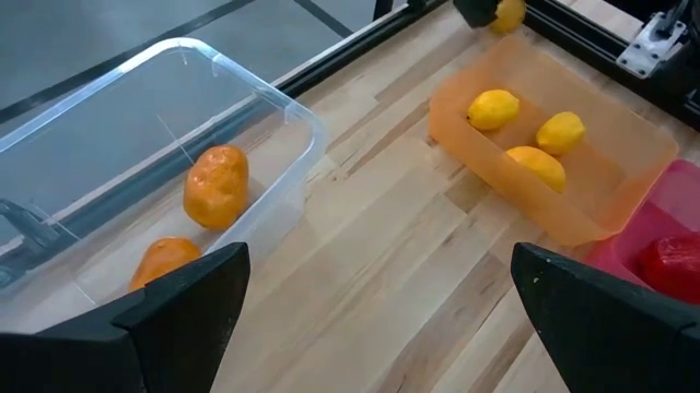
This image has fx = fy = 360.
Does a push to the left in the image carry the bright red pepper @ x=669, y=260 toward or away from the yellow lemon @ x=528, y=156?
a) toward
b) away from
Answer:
a) toward
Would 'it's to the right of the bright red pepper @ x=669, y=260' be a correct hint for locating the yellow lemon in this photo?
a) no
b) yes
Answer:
a) no
